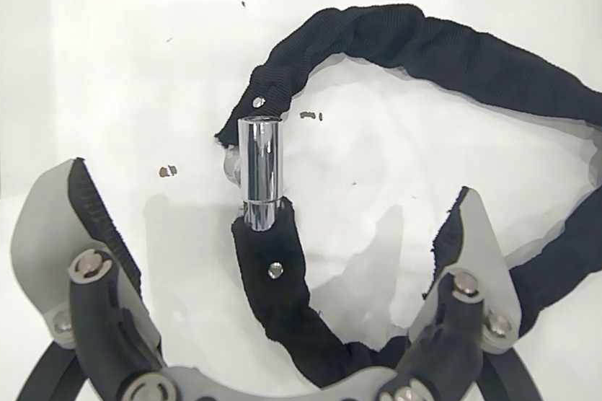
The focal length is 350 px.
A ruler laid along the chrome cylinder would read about five centimetres.
